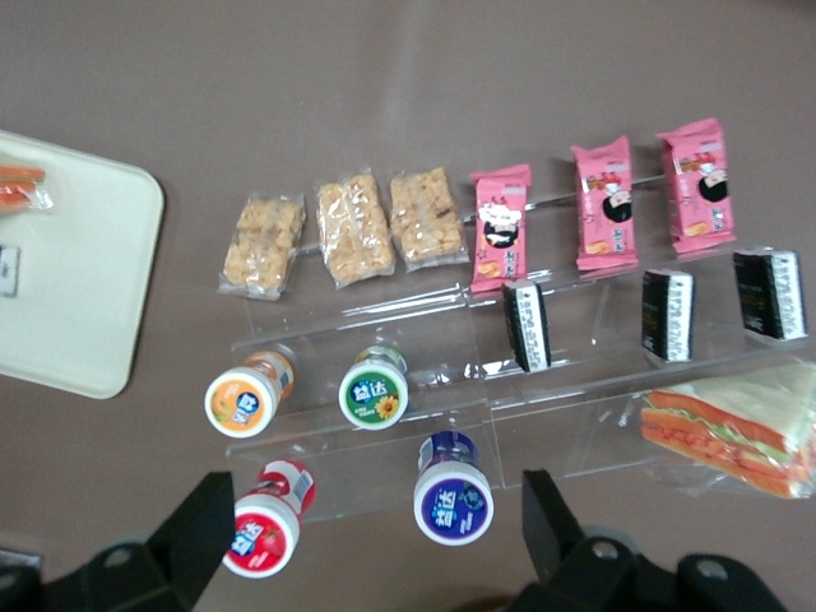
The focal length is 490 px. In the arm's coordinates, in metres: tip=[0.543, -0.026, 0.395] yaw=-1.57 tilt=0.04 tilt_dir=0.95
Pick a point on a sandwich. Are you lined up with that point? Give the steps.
Sandwich: pixel (746, 426)
Where the gripper would land: (418, 316)
Gap right in the picture ≈ 0.225 m
Gap up in the picture ≈ -0.051 m
Picture right, in the arm's axes = (cos(yaw), sin(yaw)) = (cos(-1.57), sin(-1.57)) = (0.001, -1.000)
Picture up, in the arm's axes = (-sin(yaw), cos(yaw)) = (1.000, 0.001)
Move = gap right · picture right + gap up · picture up = 0.225 · (0.001, -1.000) + (-0.051) · (1.000, 0.001) = (-0.051, -0.225) m
Goal = tip + move = (0.543, -0.026) + (-0.051, -0.225) = (0.492, -0.251) m
Length of the move = √((-0.051)² + (-0.225)²) = 0.231 m
Lined up (within 0.02 m)? 0.231 ≥ 0.02, so no
